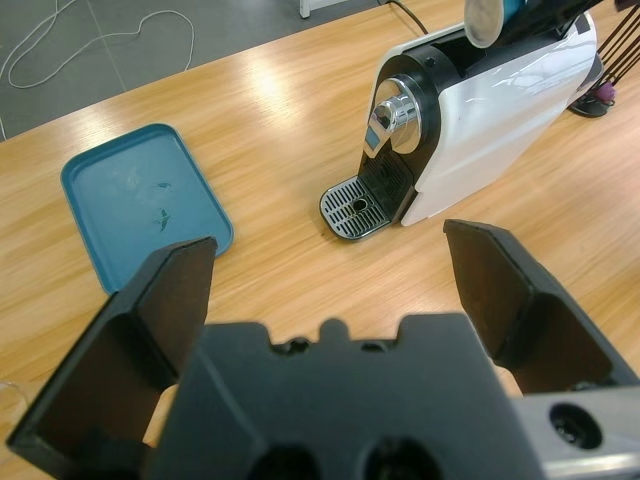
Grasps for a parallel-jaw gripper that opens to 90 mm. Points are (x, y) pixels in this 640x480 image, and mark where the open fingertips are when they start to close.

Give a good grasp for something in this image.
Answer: [[108, 136], [118, 159]]

